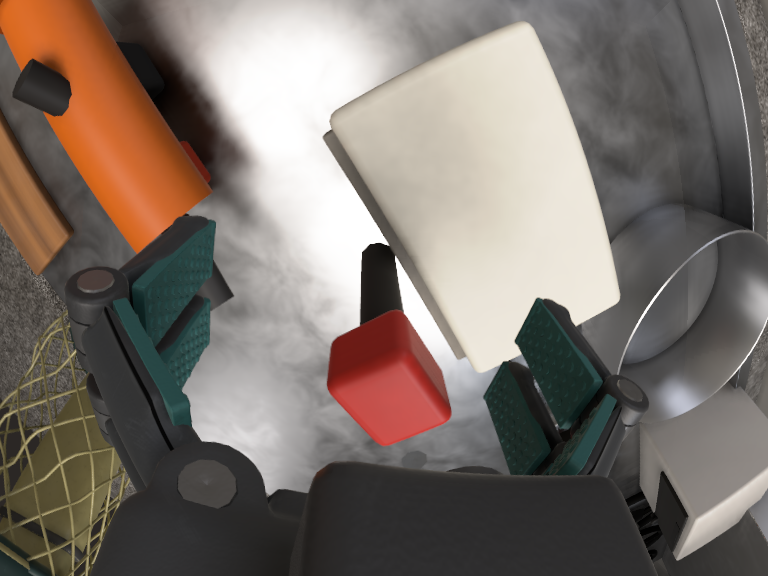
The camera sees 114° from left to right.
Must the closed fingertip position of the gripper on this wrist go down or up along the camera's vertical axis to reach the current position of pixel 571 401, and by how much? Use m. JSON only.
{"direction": "down", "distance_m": 0.021}

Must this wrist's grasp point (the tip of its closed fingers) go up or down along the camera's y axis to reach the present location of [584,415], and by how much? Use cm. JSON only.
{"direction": "down", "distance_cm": 2.5}

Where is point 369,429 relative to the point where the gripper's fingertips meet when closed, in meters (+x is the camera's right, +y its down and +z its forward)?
(0.000, 0.051, 0.029)

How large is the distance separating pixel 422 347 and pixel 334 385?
0.044 meters

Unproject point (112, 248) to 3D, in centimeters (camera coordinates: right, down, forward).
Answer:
(-30.4, -4.4, 35.9)

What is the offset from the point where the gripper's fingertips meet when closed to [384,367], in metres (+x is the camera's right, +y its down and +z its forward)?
(0.006, 0.019, 0.012)

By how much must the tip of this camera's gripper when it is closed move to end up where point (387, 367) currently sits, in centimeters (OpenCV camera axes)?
(0.7, 1.9, 1.2)

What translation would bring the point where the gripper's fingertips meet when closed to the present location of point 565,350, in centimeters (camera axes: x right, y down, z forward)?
(6.2, 0.7, -2.7)

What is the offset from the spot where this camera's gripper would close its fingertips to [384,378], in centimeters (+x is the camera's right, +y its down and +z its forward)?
(0.6, 2.4, 1.4)

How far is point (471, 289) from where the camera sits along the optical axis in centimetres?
26.4

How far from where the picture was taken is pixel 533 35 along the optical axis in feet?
0.602

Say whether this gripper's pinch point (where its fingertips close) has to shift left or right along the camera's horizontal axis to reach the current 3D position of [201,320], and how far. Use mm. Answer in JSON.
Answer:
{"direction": "left", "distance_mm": 56}

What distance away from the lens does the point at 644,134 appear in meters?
0.322

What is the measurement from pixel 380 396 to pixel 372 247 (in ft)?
0.483

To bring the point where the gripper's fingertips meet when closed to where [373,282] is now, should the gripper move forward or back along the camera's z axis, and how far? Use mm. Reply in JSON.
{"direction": "forward", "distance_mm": 99}

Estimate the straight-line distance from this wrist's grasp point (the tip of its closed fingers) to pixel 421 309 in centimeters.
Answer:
28.2

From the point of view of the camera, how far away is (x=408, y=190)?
229mm

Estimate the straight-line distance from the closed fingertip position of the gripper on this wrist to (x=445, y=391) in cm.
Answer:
6.2

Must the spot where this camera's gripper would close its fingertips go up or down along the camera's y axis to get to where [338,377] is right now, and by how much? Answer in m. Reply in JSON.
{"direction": "down", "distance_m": 0.024}

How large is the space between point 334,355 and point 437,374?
48 mm
